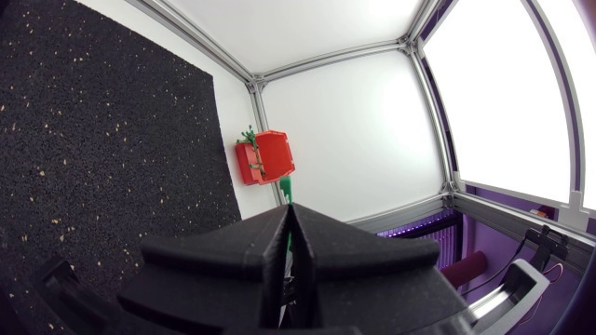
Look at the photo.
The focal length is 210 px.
What's the z-distance of the spot at pixel (128,91) from the camera in centimeters? Just the number.
25.0
At what distance from the camera does the spot at pixel (211,87) appear in centimeters? Just the number.
53.4
Give me the depth of the spot at pixel (126,139). In centimeters, please. Just the number.
23.6
Could you estimate how far the spot at pixel (156,212) is from the camera in centimeters? Just the number.
26.3
Give me the depth of the spot at pixel (183,23). In centimeters, please. Just the number.
39.5
Find the distance between the spot at pixel (322,301) and the camera. In centimeters, please. Just the number.
3.1
Based on this photo, what's the distance between the spot at pixel (211,87) and the spot at pixel (183,23) in centimeters? Just the number.
19.6
How far from the camera would you say the spot at pixel (206,184) is in centimeters? Just the number.
41.3
